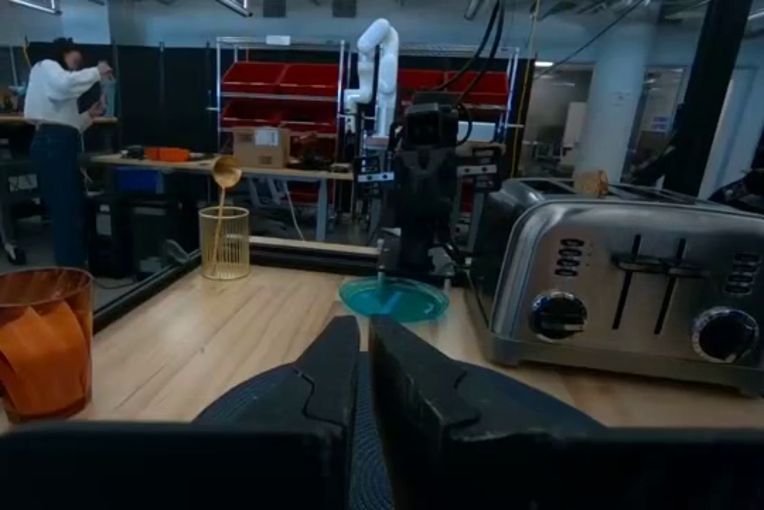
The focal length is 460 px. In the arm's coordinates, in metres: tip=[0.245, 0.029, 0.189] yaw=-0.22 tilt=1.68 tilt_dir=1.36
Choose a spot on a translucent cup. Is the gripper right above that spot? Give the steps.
Translucent cup: at (33, 340)
Where the gripper would land: below the picture
Gap right in the picture: about -0.232 m
Gap up in the picture: about 0.225 m
Picture right, in the arm's axes = (cos(yaw), sin(yaw)) = (cos(-0.22), sin(-0.22)) = (0.976, -0.218)
Picture up, in the arm's axes = (-sin(yaw), cos(yaw)) = (0.218, 0.976)
Move = gap right * picture right + gap up * picture up = -0.232 * (0.976, -0.218) + 0.225 * (0.218, 0.976) = (-0.177, 0.270) m
New position = tip + move = (0.245, 0.029) + (-0.177, 0.270) = (0.068, 0.299) m
Distance to move = sqrt((-0.177)^2 + 0.270^2) = 0.323 m
Lined up (within 0.02 m)? 0.323 >= 0.02, so no
